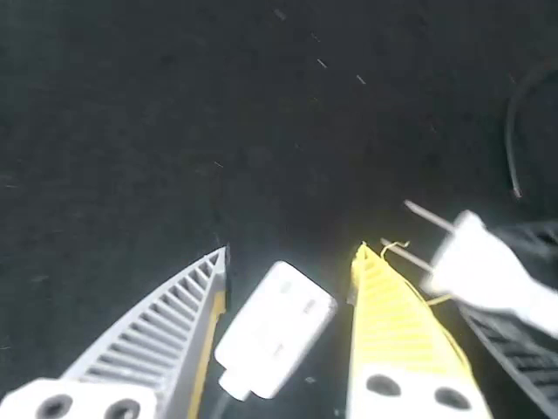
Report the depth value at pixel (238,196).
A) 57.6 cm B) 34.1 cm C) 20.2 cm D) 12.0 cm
C)
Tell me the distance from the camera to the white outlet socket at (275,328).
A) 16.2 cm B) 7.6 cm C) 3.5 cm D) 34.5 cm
A)
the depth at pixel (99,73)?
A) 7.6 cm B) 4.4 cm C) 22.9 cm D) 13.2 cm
C)
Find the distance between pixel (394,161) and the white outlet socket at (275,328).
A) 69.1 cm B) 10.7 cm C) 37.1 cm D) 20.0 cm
B)
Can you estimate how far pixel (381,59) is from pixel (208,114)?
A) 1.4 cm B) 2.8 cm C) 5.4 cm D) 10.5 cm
D)
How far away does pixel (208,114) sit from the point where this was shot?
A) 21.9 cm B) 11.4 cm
A)
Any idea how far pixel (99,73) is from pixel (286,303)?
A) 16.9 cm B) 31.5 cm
A)
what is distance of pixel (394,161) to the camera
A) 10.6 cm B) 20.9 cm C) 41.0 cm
B)
